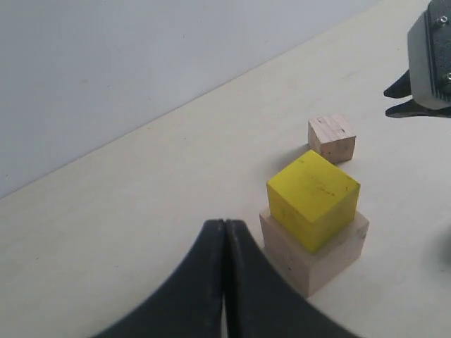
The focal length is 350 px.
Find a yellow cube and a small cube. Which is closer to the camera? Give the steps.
Yellow cube: at (312, 195), depth ≈ 30.9 cm
Small cube: at (331, 135), depth ≈ 47.0 cm
Comparison: 30.9 < 47.0
Answer: yellow cube
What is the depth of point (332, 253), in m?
0.340
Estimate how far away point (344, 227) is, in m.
0.343
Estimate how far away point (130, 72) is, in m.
0.545
